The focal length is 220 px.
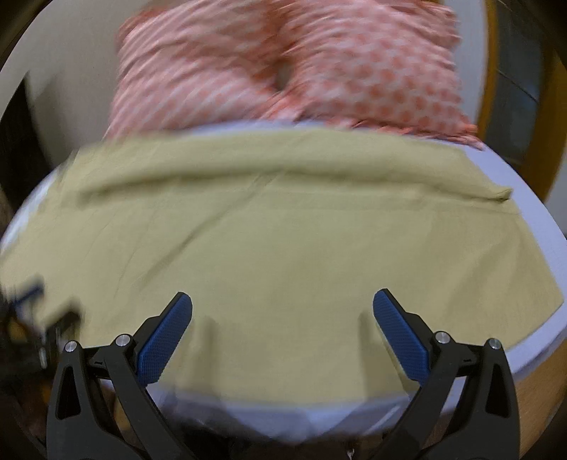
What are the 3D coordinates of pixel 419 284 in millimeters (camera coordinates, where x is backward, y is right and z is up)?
(-133, 98, -39)

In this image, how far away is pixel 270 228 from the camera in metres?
0.18

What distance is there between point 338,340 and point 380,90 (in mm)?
396

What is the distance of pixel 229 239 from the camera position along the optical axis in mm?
175

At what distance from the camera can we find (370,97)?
1.039 ft

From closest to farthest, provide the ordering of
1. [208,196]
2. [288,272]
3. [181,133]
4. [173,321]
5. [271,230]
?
[173,321]
[288,272]
[271,230]
[208,196]
[181,133]

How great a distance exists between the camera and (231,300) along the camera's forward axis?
13.6 cm

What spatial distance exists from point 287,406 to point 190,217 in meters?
0.18

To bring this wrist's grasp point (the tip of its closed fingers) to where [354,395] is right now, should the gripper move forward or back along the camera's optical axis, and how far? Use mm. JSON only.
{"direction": "back", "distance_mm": 41}

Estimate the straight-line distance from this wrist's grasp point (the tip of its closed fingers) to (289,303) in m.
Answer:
0.01

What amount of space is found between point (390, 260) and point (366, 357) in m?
0.08

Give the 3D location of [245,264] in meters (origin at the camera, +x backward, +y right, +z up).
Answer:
(-0.157, -0.027, -0.024)

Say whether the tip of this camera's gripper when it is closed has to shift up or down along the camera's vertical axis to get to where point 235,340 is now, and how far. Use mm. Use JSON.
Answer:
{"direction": "down", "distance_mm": 29}

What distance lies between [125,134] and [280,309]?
512 millimetres

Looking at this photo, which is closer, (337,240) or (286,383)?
(286,383)

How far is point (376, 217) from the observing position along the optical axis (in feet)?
0.60

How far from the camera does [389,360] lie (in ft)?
0.33

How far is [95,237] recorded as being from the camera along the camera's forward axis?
185 millimetres

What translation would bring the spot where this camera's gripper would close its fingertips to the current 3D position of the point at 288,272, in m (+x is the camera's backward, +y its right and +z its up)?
(-0.020, 0.003, 0.007)

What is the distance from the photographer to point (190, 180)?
9.19 inches

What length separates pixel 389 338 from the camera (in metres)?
0.09

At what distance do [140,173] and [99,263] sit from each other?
0.424ft

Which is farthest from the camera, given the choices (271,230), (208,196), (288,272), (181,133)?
(181,133)

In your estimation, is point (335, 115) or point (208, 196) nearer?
point (208, 196)

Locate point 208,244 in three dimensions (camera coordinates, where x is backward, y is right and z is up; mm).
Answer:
(-172, -62, -11)

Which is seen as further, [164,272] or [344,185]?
[344,185]

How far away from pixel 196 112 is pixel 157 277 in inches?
14.14
